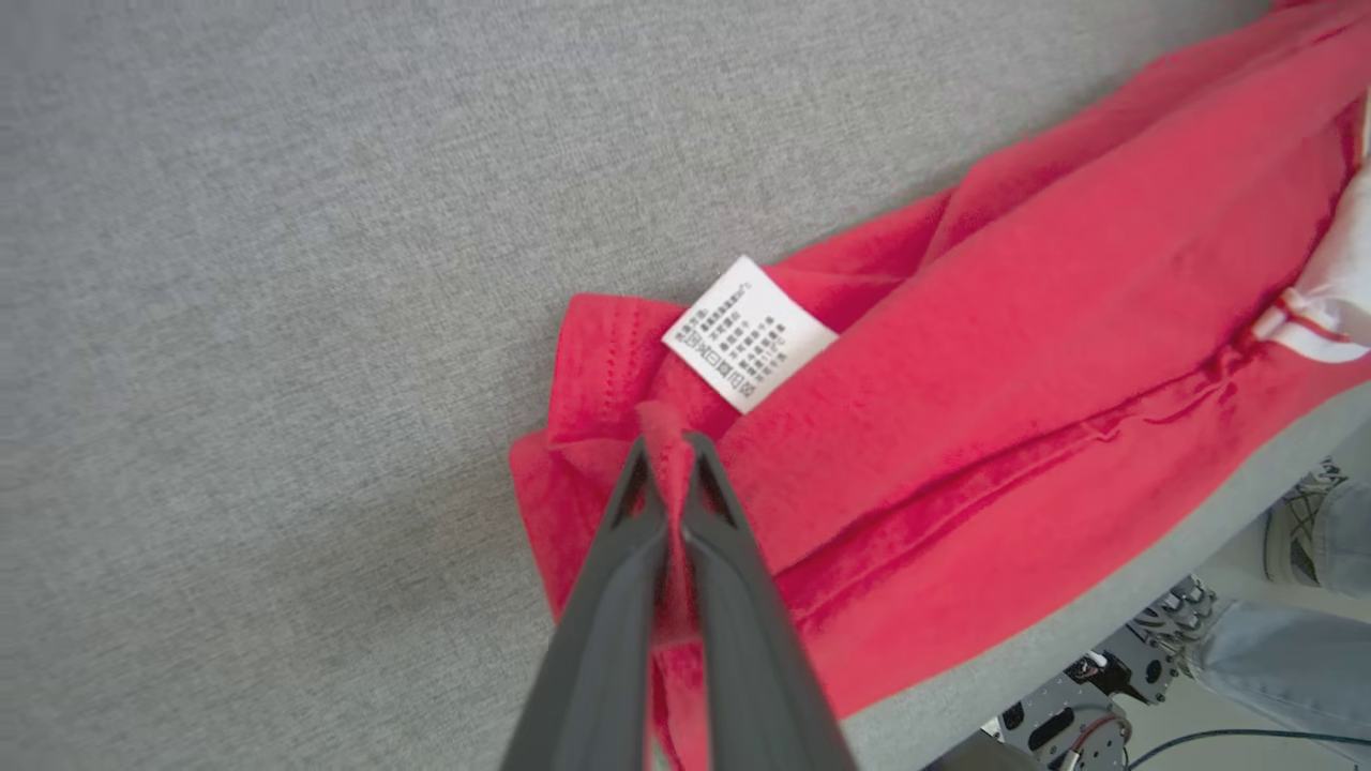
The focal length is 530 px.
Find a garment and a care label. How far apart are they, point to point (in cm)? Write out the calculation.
Garment: pixel (1018, 320), depth: about 14.7 cm
Care label: pixel (748, 333), depth: about 13.2 cm
Offset across the image: about 7.9 cm
Depth offset = 14.7 - 13.2 = 1.5 cm
Total distance = sqrt(offset across the image^2 + depth offset^2) = sqrt(7.9^2 + 1.5^2) = 8.0 cm
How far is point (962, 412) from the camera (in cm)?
14.7
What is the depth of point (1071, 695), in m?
0.515
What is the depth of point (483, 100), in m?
0.133
